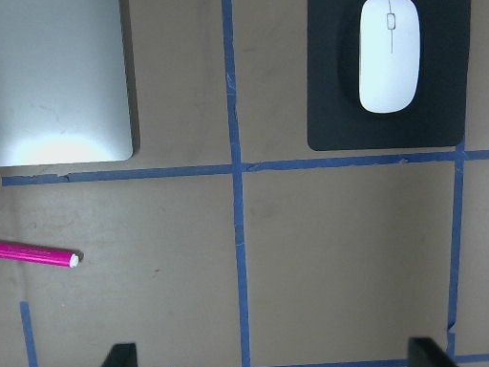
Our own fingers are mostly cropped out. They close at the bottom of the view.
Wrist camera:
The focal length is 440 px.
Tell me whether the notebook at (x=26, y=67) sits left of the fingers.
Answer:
yes
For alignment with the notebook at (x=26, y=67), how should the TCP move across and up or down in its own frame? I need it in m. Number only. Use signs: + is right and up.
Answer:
-0.222, 0.150
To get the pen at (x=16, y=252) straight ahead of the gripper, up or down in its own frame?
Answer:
down
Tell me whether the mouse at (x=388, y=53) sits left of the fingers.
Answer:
no
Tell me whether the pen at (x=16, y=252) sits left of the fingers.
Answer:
yes
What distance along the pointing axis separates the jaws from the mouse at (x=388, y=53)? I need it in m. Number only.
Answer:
0.281
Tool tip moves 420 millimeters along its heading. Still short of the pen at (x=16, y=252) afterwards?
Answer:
no
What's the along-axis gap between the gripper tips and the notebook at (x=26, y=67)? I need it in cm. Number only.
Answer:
29.0
